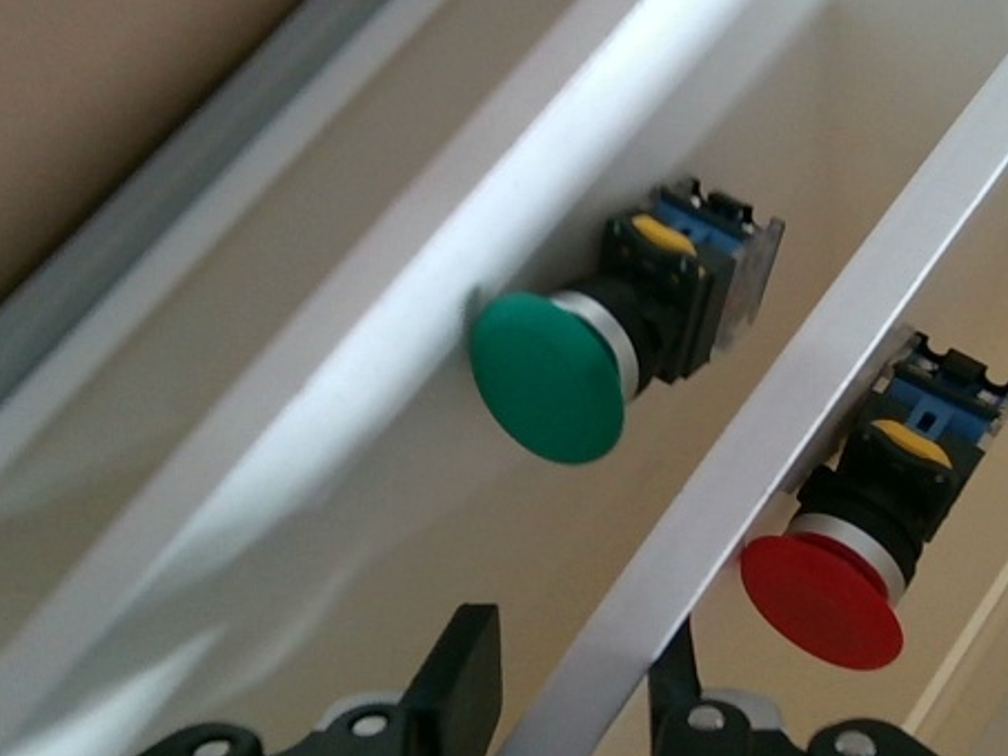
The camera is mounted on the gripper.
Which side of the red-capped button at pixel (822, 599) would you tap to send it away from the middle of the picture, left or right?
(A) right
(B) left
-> (B)
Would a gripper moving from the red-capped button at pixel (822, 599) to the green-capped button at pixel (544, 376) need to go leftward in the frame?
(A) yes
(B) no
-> (A)
